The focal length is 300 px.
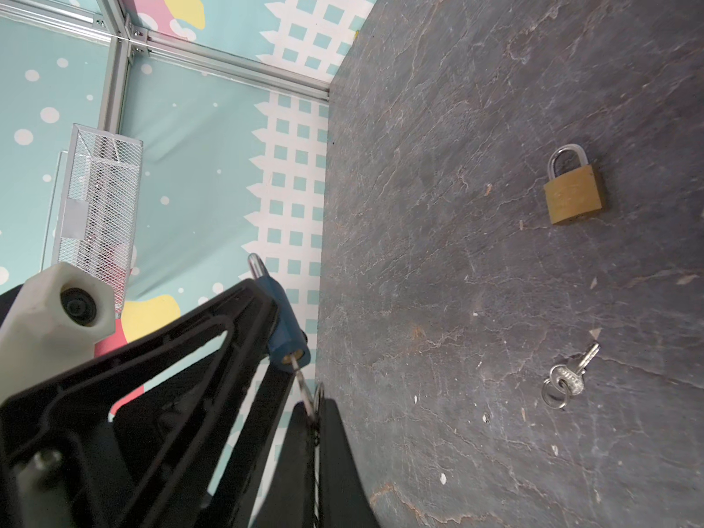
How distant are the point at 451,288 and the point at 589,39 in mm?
172

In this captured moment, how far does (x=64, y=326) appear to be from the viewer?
0.11 m

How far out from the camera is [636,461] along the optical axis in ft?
0.52

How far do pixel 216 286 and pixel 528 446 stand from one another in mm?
539

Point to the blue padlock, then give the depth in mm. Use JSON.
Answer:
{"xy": [283, 329], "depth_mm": 90}

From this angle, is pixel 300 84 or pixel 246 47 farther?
pixel 300 84

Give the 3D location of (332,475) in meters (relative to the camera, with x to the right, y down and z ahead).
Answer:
(-0.005, 0.043, 0.066)

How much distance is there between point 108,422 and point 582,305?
0.22m

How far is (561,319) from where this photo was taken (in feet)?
0.62

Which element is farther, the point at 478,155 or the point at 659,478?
the point at 478,155

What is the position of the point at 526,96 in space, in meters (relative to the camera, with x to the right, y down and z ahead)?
(0.118, -0.109, 0.217)

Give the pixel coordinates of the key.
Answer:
(299,379)

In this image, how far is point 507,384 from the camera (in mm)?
217

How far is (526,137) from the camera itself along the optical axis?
0.708ft

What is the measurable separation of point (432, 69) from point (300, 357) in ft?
1.05

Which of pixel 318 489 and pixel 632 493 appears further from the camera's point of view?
pixel 632 493

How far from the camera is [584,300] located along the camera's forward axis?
0.18m

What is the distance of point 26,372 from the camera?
0.336 feet

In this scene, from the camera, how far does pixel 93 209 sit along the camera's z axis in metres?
0.37
